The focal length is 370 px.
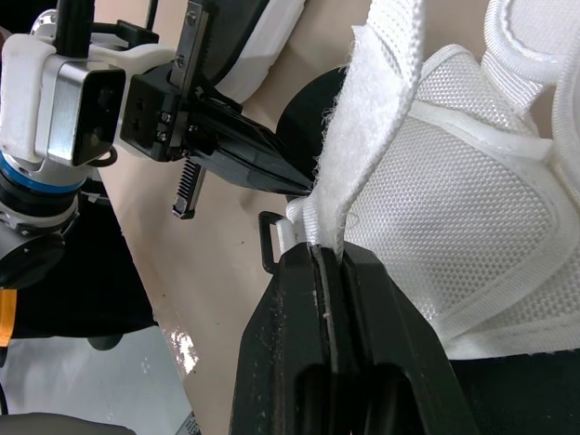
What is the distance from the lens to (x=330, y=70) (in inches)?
8.27

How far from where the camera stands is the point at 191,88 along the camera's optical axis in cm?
17.9

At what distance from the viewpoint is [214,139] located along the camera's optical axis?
0.604 ft

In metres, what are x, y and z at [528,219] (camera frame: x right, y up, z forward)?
(0.079, -0.001, 0.118)

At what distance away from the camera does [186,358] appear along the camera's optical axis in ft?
0.90

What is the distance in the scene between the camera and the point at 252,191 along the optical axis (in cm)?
24.8

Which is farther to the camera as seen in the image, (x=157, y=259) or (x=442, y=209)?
(x=157, y=259)

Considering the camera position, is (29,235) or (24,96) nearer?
(24,96)

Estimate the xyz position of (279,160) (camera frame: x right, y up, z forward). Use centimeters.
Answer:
(-0.5, 2.7, 17.1)

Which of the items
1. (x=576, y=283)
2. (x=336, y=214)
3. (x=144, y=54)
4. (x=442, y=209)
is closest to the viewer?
(x=336, y=214)

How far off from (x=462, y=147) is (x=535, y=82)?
0.114ft

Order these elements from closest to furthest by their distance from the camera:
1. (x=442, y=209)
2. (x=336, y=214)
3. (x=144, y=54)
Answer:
1. (x=336, y=214)
2. (x=442, y=209)
3. (x=144, y=54)

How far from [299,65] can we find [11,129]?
160 millimetres

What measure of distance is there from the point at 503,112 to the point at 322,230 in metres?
0.10

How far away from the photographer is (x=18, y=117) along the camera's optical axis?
147mm

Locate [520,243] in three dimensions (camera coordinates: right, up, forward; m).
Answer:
(0.076, -0.009, 0.118)

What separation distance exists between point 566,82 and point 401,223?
0.08 m

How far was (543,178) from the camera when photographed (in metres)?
0.12

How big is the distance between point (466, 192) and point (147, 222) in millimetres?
292

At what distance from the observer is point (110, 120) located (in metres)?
0.17

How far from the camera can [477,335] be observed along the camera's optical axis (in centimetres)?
12.6

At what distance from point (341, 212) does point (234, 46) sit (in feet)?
0.62
